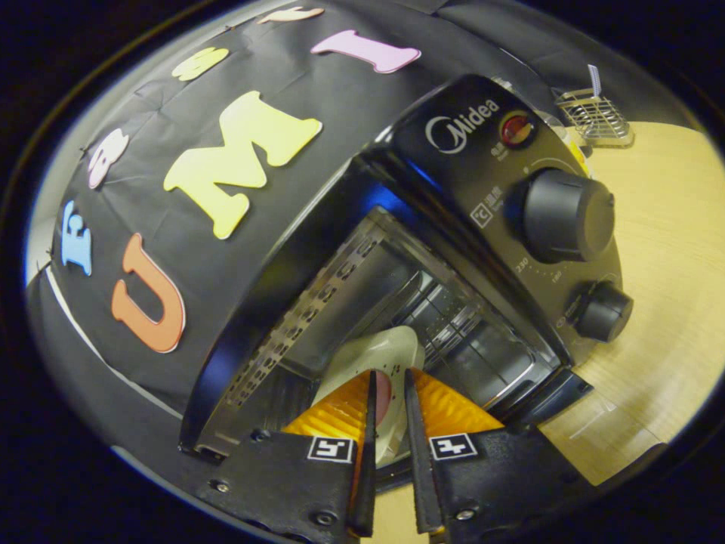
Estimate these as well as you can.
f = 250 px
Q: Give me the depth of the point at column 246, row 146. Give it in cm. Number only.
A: 44.5
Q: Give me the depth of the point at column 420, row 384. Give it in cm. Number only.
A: 11.0
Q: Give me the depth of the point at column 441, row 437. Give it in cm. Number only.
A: 5.7
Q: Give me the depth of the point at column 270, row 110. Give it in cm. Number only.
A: 42.7
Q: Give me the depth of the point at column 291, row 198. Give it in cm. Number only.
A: 47.5
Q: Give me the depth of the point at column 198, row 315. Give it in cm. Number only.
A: 49.6
